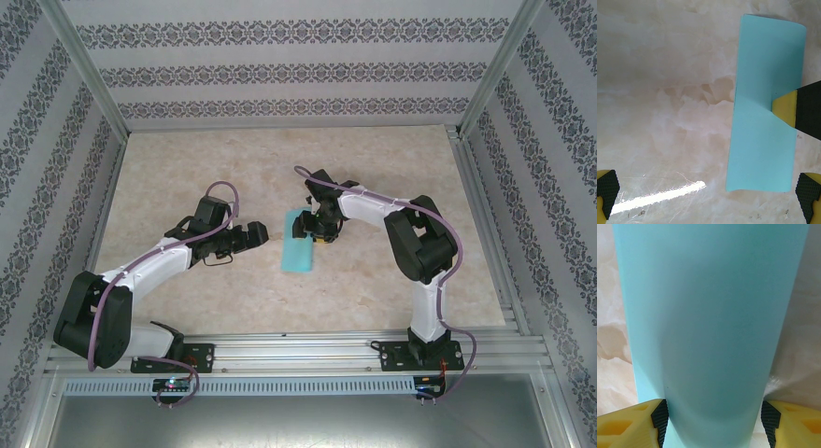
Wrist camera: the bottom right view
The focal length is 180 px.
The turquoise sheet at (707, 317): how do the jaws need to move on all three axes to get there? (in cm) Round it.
Roughly 0 cm to the left, 5 cm up and 1 cm forward.
